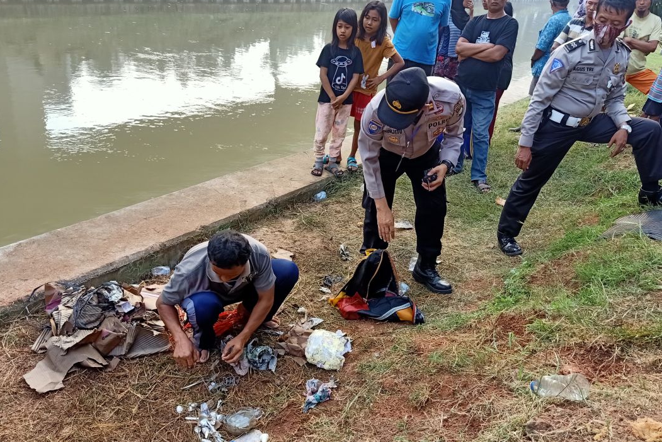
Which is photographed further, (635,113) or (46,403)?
(635,113)

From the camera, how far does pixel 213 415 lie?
244cm

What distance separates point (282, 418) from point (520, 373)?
1.11 m

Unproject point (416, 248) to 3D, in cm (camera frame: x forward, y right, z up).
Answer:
(360, 59, -19)

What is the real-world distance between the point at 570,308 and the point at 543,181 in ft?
3.89

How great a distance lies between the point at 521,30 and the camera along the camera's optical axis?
22898mm

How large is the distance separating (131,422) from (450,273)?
2.20 m

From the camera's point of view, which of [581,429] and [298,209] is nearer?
[581,429]

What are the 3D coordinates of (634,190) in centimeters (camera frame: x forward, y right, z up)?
(431, 251, 25)

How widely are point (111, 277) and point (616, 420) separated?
279 centimetres

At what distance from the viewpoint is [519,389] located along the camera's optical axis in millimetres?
2156

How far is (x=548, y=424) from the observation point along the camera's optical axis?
1.92 metres

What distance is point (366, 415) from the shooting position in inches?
91.2

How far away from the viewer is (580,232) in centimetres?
368

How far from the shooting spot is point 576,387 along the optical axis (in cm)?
210

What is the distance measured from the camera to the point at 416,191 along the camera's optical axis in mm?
3197

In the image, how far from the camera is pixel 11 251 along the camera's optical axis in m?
3.28

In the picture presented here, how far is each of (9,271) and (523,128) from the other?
3368mm

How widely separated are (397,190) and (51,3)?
1434 centimetres

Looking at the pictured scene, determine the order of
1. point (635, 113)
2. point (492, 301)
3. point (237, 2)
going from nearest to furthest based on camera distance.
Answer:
point (492, 301), point (635, 113), point (237, 2)

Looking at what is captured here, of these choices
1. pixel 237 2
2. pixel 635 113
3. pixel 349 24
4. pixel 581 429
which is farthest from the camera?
pixel 237 2

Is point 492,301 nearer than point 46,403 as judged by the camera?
No

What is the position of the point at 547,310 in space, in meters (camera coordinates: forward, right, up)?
(2.70, 1.12, -0.47)
